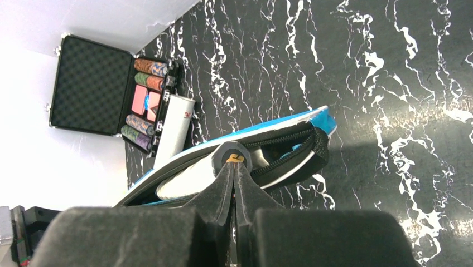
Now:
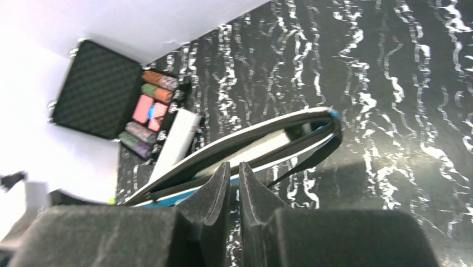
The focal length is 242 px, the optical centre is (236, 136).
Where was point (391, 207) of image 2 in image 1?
[408, 184]
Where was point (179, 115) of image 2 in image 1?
[171, 105]
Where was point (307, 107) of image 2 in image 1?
[304, 77]
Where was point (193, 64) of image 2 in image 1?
[181, 45]
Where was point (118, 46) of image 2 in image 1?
[103, 37]
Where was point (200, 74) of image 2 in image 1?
[189, 55]
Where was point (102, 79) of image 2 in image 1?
[93, 75]
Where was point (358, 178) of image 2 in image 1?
[368, 153]
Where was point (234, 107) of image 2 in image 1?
[227, 87]
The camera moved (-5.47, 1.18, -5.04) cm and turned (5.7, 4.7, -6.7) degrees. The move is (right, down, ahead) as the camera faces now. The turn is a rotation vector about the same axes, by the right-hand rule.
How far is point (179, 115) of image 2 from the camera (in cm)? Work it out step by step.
Same point in image 1: (171, 105)
Lens distortion: small
Corrected for the turn = (171, 105) rotated by (-5.7, -4.7, 6.7) degrees = (153, 120)
Shift in x = 153 - 179 = -26 px
Pixels from centre = 153 - 236 = -83 px
Depth = (focal length * move right - pixels from centre * move ahead) / shift = (242 * (-5.47) - (-83) * (-5.04)) / (-26) = (-1323.74 - 418.32) / (-26) = -1742.06 / (-26) = 67.0 cm
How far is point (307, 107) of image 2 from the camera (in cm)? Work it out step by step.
Same point in image 1: (304, 77)
Lens distortion: small
Corrected for the turn = (304, 77) rotated by (-5.7, -4.7, 6.7) degrees = (287, 110)
Shift in x = 287 - 307 = -20 px
Pixels from centre = 287 - 236 = 51 px
Depth = (focal length * move right - pixels from centre * move ahead) / shift = (242 * (-5.47) - 51 * (-5.04)) / (-20) = (-1323.74 - (-257.04)) / (-20) = -1066.7 / (-20) = 53.3 cm
